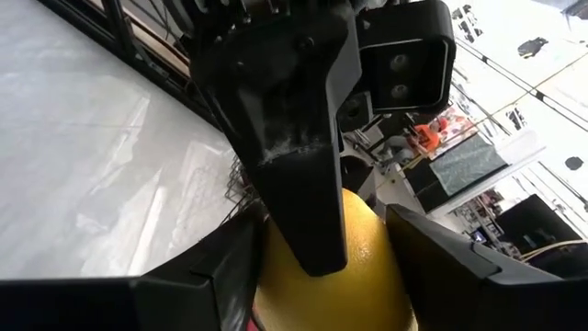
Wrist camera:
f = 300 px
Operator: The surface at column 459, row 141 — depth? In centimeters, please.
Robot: Maybe 551.2 centimeters.
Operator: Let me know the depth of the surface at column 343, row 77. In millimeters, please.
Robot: The depth is 104 millimeters.
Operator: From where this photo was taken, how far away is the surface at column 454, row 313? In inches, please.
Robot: Roughly 2.7 inches from the viewpoint.
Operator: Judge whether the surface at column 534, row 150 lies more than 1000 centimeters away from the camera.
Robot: Nope.
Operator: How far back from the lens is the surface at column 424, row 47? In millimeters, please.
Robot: Roughly 137 millimeters.
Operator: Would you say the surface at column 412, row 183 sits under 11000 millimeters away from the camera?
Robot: Yep.
